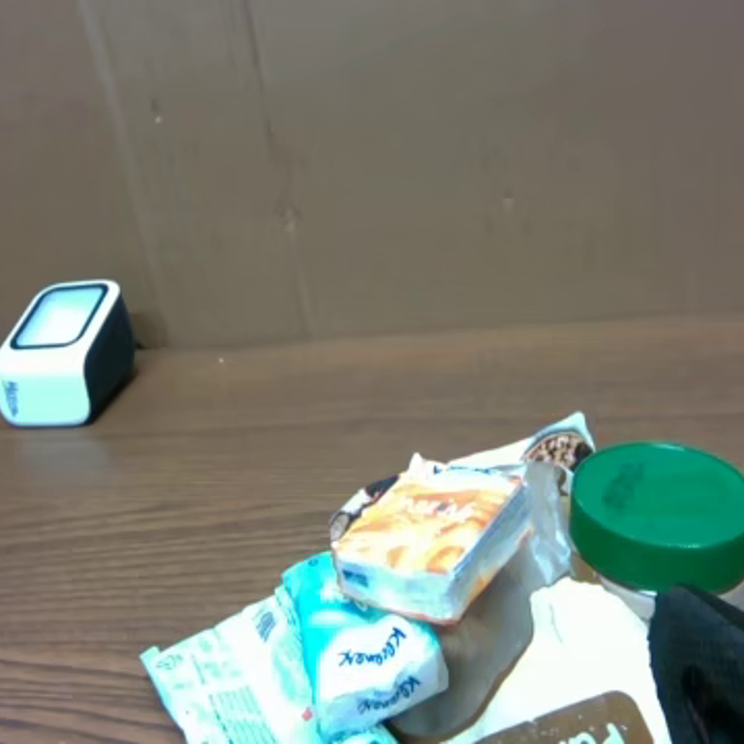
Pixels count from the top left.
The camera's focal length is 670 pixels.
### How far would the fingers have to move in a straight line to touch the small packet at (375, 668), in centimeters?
15.4

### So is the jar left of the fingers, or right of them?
right

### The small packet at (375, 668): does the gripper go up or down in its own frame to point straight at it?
down

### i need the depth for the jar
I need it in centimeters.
24.6

